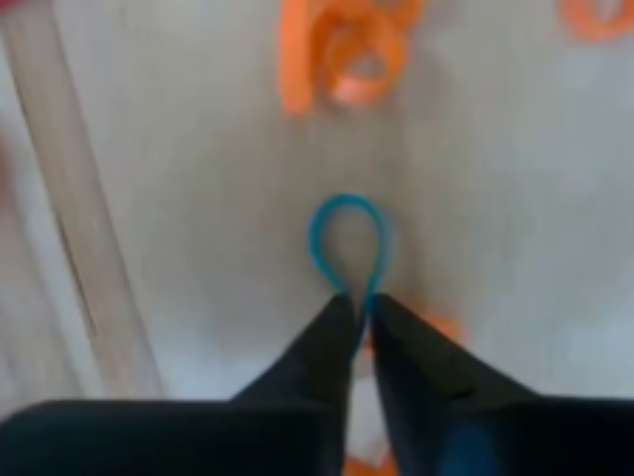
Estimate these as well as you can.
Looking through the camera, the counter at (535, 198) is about 117 mm away.
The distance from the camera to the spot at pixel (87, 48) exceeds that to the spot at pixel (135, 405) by 59 mm.
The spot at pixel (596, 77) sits 113 mm from the camera.
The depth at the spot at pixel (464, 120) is 110 mm.
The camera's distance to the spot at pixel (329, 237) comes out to 110 mm.
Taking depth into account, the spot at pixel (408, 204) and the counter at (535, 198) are 37 mm apart.
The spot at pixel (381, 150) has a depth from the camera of 108 mm.
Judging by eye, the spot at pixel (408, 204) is 112 mm from the camera.
